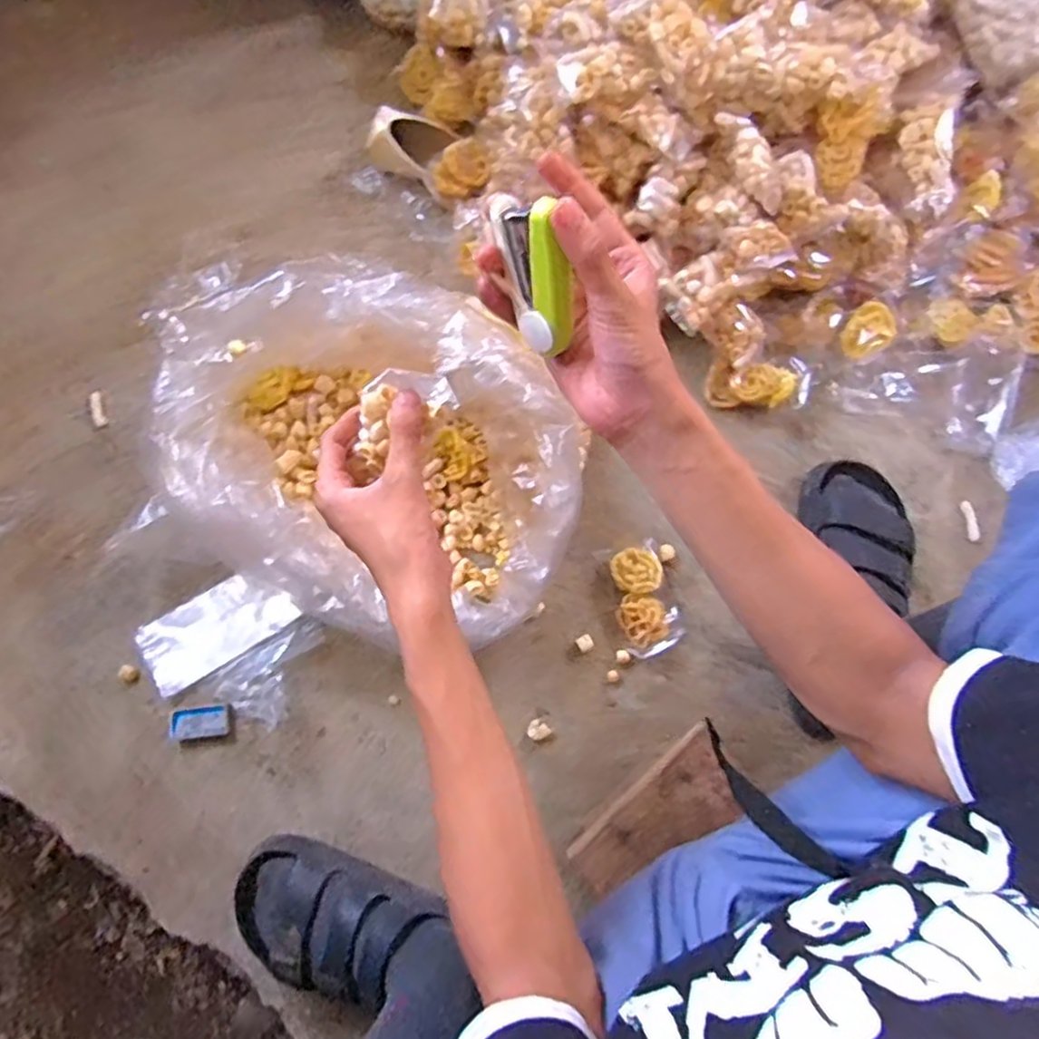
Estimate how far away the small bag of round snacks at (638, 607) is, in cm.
69.5
